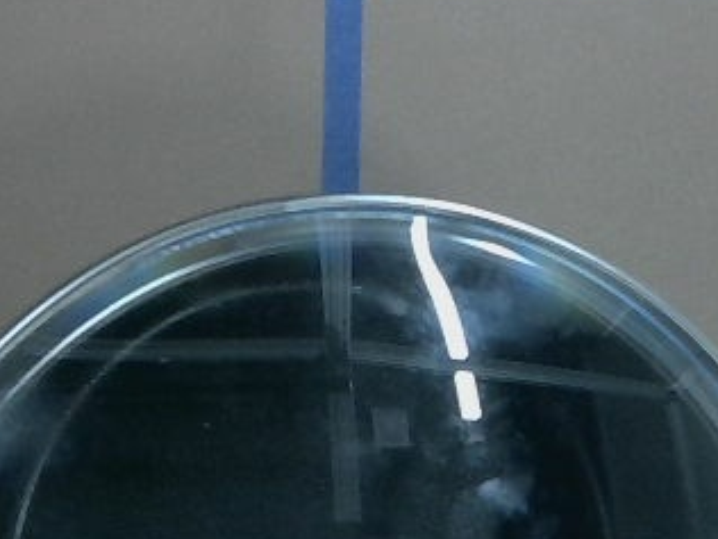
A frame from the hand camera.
The depth of the point at 391,60 is 27.9 cm.
The depth of the point at 262,255 is 22.9 cm.
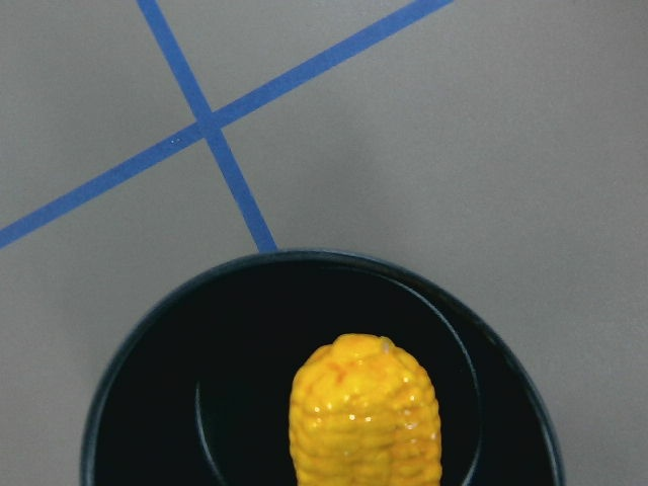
The depth of the point at 372,53 is 24.6 cm.
The depth of the point at 195,241 is 25.9 cm.
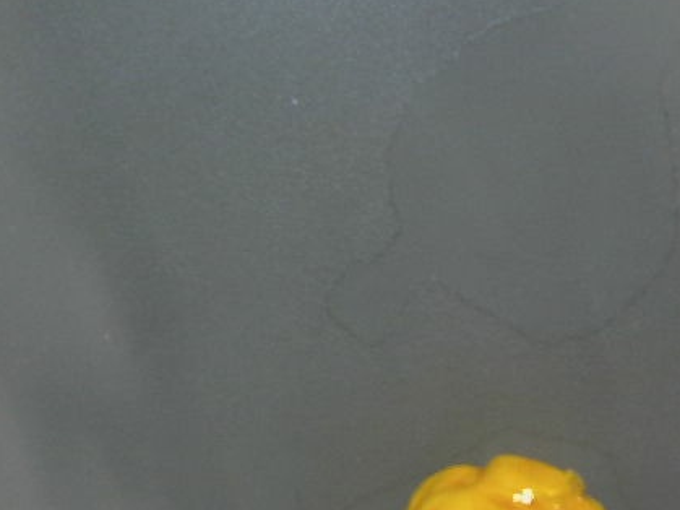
The depth of the point at 617,168 is 15.8 cm.
The depth of the point at 135,38 is 17.3 cm.
